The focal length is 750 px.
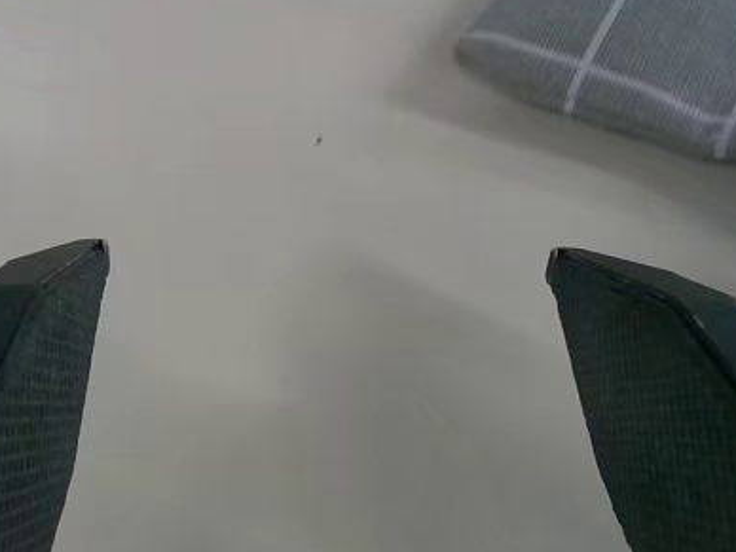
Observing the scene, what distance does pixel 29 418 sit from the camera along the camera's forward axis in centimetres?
6.9

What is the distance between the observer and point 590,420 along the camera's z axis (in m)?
0.096

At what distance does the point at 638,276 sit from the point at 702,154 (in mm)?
104

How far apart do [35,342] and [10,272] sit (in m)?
0.012

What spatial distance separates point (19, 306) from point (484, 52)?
148mm

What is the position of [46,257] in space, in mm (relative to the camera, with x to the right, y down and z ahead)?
(-39, -2, 86)

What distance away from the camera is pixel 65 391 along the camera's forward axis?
0.080 metres

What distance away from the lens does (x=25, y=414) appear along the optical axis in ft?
0.221

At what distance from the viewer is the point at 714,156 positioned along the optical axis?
0.176m

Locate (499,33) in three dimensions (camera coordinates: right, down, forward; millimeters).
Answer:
(33, -61, 188)

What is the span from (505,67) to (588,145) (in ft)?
0.091

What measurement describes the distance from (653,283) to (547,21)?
12.3 centimetres

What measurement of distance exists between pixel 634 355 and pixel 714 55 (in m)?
0.126

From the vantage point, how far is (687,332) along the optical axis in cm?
7.5

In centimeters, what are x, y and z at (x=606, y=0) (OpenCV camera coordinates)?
(5.8, -6.8, 18.8)

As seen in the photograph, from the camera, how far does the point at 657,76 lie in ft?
0.586

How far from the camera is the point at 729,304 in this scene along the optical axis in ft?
0.253

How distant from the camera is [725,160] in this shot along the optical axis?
17.8cm
